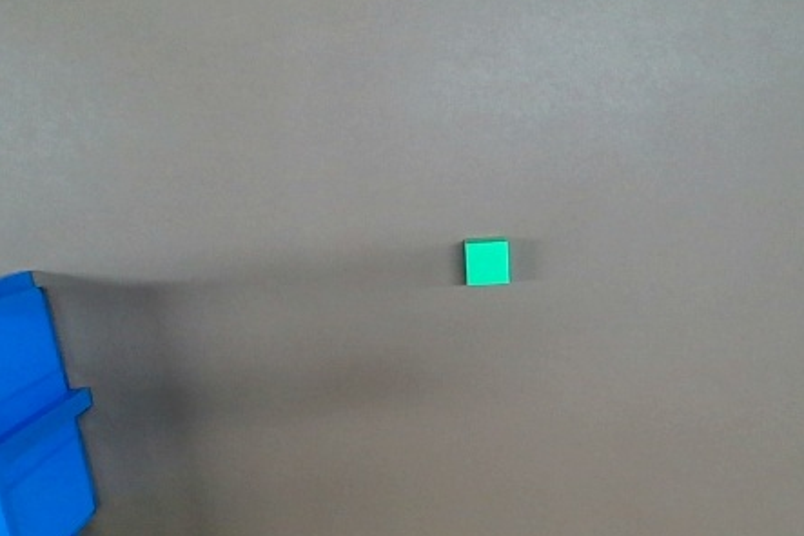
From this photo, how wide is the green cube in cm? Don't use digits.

four centimetres

